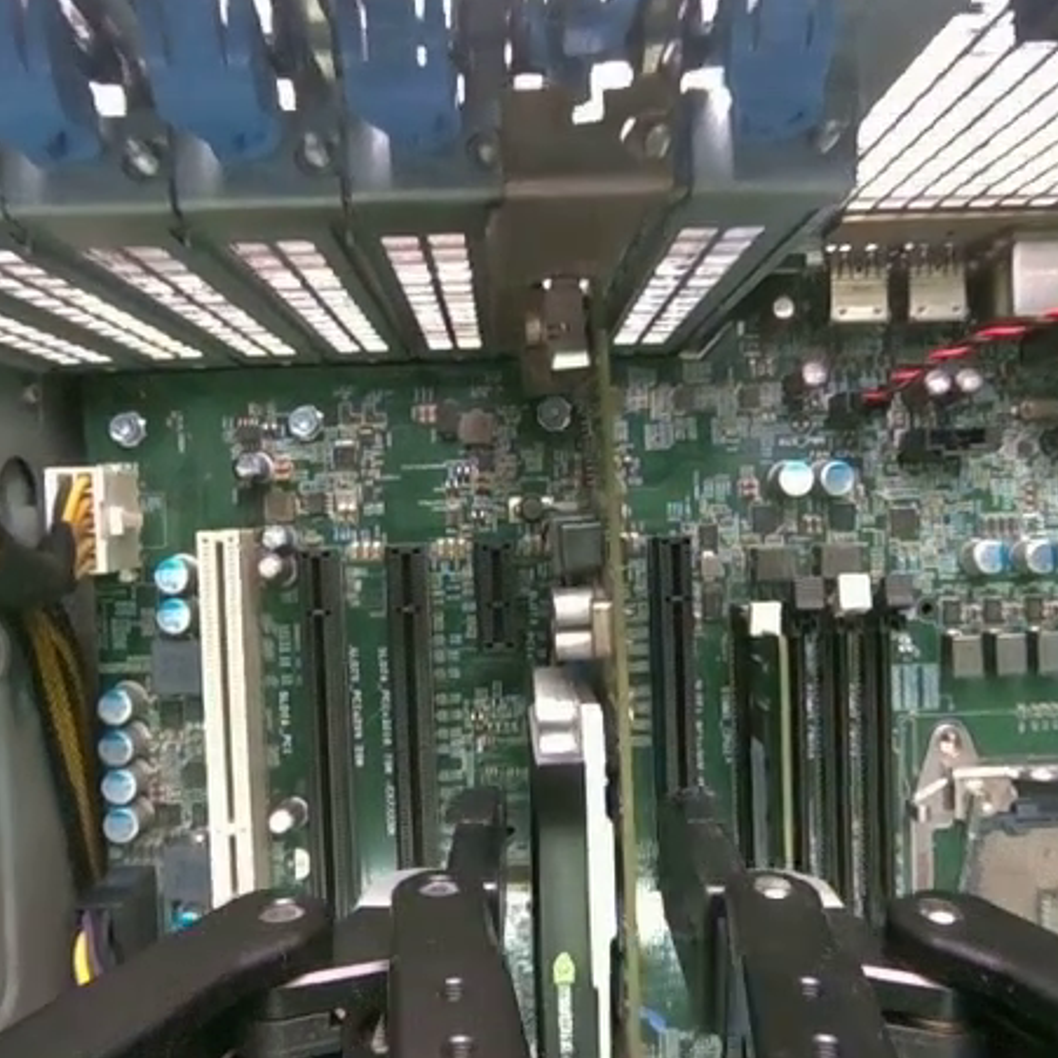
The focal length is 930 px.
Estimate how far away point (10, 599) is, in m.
0.16
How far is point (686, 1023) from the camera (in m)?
0.22
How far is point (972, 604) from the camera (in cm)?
22.3
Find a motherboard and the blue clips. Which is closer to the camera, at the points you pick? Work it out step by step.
Motherboard: at (378, 453), depth ~ 21.9 cm
Blue clips: at (378, 57), depth ~ 9.6 cm
Depths: 9.6 < 21.9
Closer: blue clips
